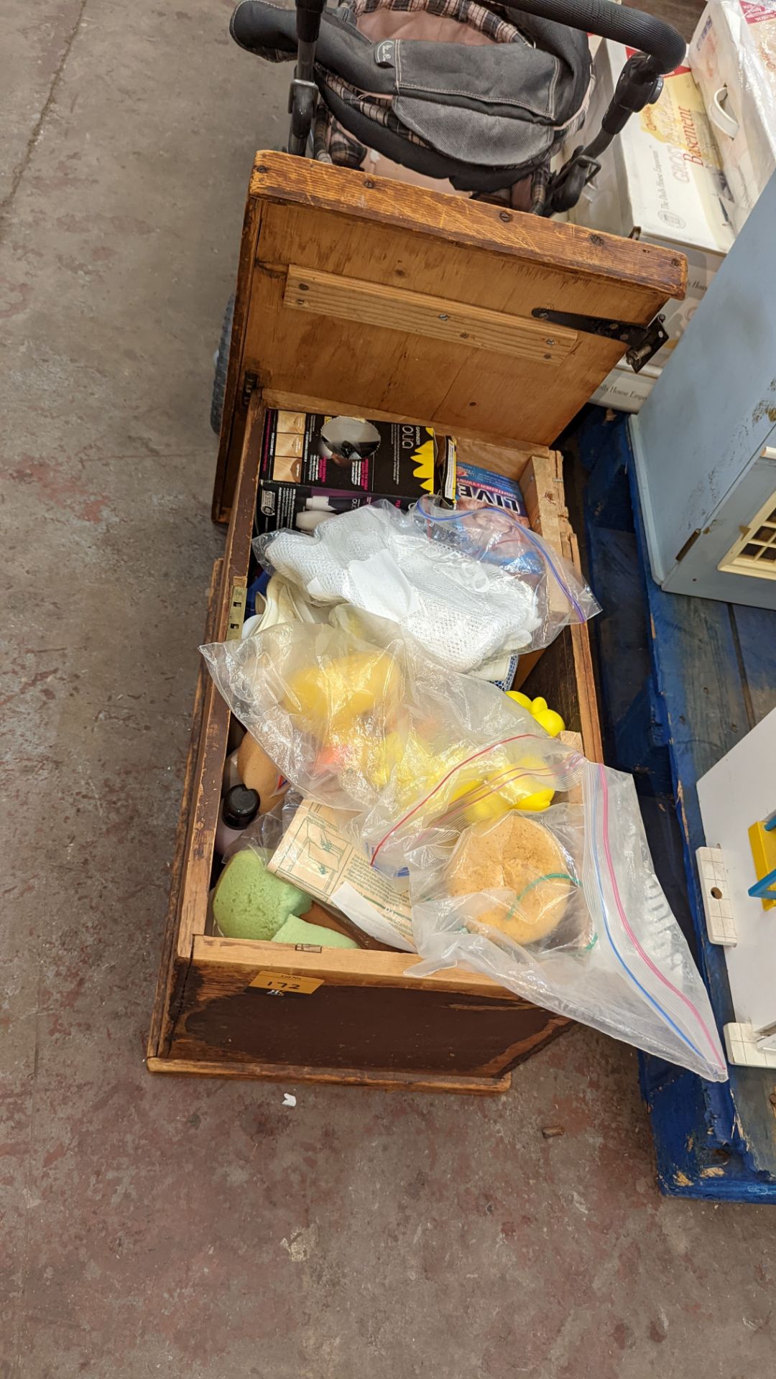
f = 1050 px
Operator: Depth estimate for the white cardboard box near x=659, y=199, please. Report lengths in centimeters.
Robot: Approx. 131 centimeters.
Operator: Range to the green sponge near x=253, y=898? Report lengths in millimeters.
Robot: Approx. 818 millimeters.
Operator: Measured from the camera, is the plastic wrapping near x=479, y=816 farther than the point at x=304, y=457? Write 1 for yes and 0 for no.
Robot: 0
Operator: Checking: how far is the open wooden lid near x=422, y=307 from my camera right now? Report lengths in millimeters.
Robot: Approx. 982 millimeters.
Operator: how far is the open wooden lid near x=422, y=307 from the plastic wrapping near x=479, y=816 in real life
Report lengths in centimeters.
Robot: Approx. 48 centimeters.
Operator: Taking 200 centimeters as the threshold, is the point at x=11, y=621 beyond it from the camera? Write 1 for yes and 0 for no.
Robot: 0
